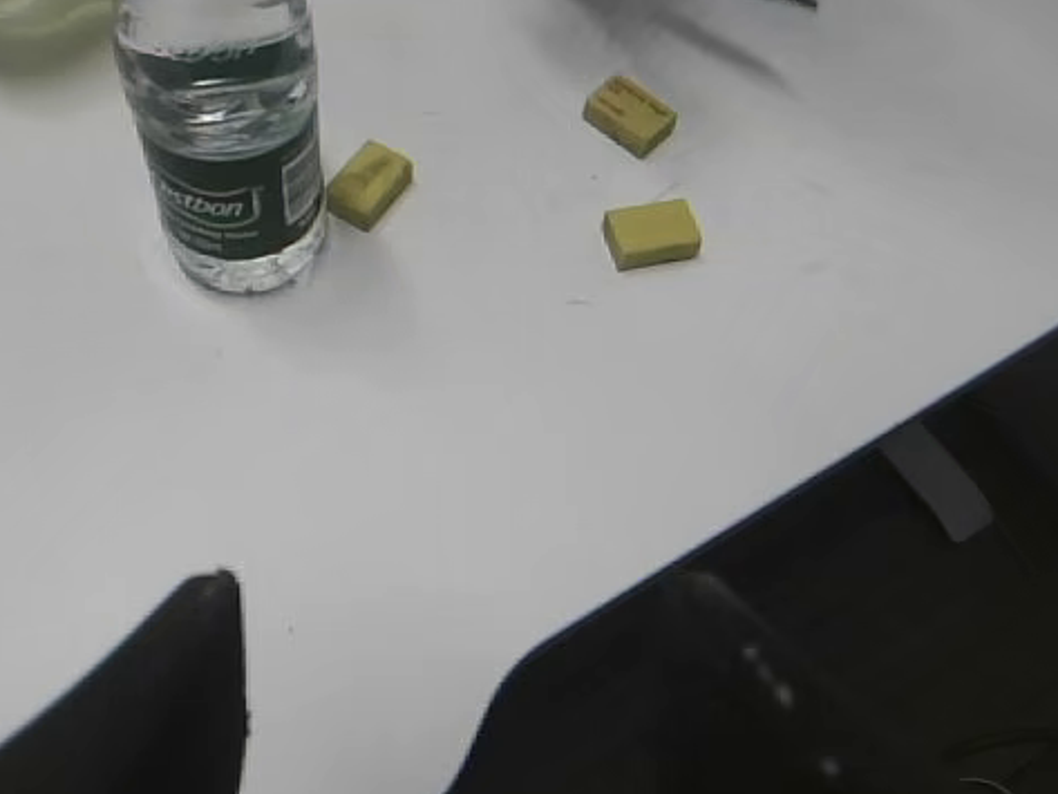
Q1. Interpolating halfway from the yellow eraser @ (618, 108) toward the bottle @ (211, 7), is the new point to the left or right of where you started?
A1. left

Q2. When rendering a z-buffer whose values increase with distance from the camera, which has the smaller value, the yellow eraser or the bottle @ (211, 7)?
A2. the bottle

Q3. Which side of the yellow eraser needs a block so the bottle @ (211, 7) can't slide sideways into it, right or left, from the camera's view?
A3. left

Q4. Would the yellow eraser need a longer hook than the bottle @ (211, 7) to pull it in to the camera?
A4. yes

